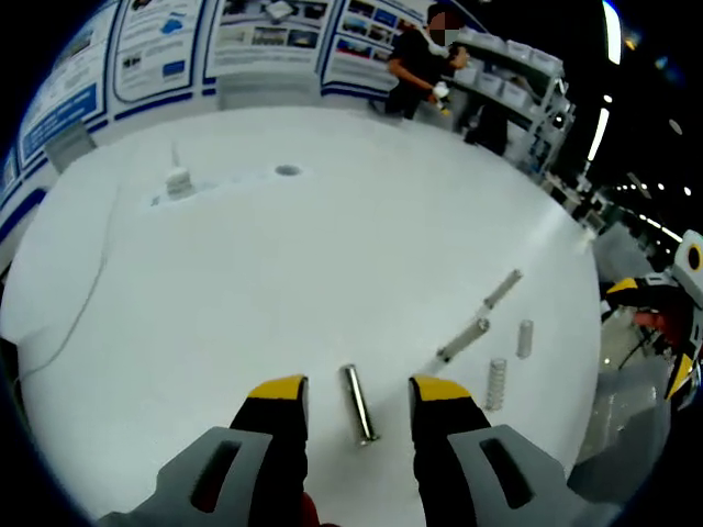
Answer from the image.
I want to know how far the table near (374,209) is from the camera. [centimetres]
=> It's 31.3 cm away.
What's the depth to the point at (227,255), in centimetres?
=> The depth is 20.1 cm.
For this image, determine the depth of the point at (209,288). [centimetres]
=> Depth: 17.3 cm.
Which one is less deep in the scene, the point at (334,163) or the point at (524,270)?
=> The point at (524,270) is closest.
which is deeper the point at (213,306) or the point at (453,325)
=> I'd go with the point at (453,325).
How far away does the point at (479,373) sit from the point where this was shot, in centimetres?
=> It's roughly 17.9 cm from the lens.
